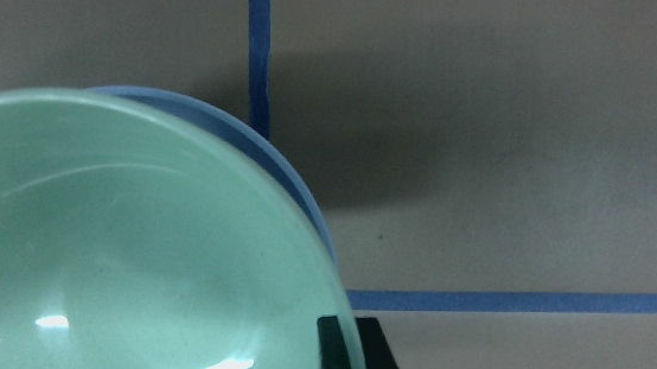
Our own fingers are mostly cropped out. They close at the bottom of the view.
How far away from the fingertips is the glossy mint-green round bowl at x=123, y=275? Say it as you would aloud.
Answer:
ninety-three millimetres
